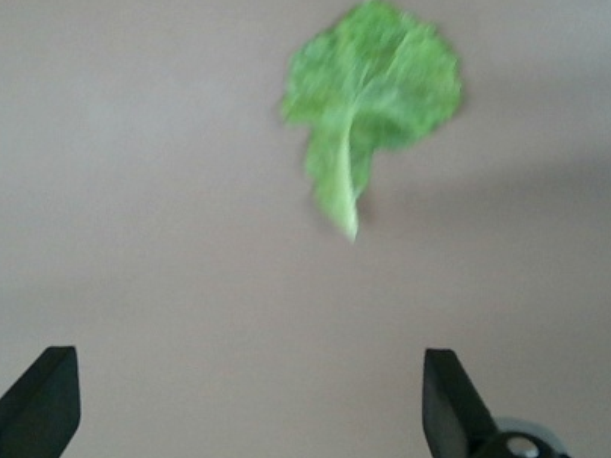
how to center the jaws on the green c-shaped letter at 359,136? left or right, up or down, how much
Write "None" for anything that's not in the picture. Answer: None
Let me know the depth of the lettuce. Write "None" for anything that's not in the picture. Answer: About 43.3 cm.
